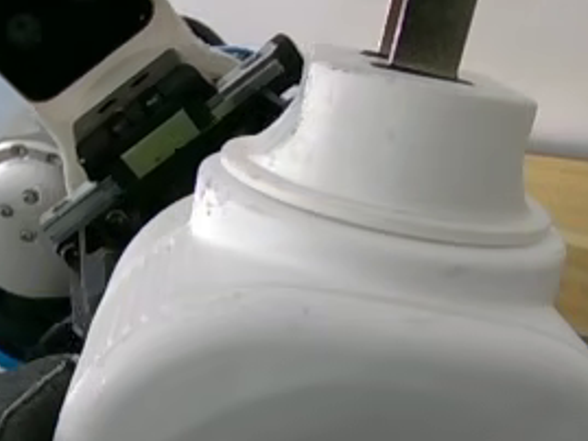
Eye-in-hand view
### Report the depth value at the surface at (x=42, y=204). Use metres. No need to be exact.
About 0.30 m

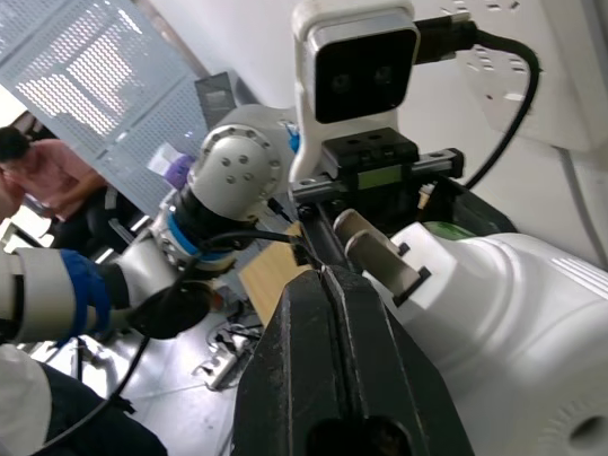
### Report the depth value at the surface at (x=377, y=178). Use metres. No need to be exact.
About 0.20 m

